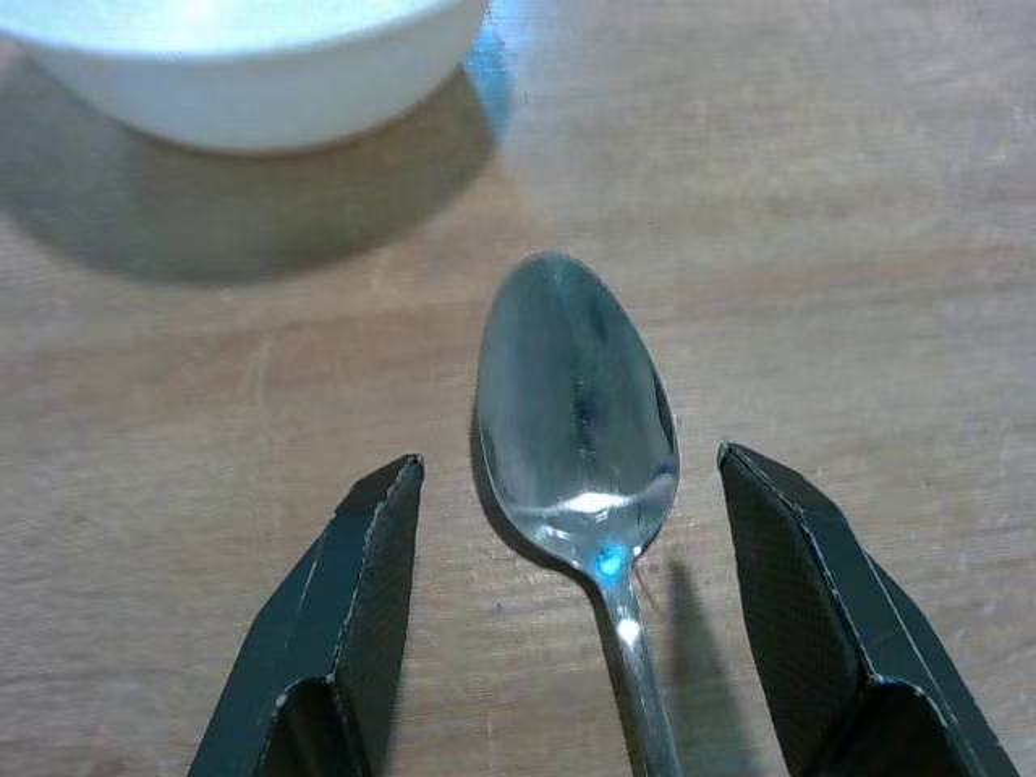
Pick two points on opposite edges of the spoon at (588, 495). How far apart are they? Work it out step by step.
Physical size ≈ 8.8 cm
Edges: (541, 256), (634, 721)
Apparent size = √((634 − 541)² + (721 − 256)²) = 474 px
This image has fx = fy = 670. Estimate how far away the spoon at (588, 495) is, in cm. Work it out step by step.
Distance = focal length × physical size ÷ apparent size = 670 × 8.8 ÷ 474 = 12.4 cm
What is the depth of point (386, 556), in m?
0.078
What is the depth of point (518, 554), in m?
0.119
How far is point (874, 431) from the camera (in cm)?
13.4
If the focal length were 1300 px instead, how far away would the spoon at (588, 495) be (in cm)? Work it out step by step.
Distance = focal length × physical size ÷ apparent size = 1300 × 8.8 ÷ 474 = 24.1 cm
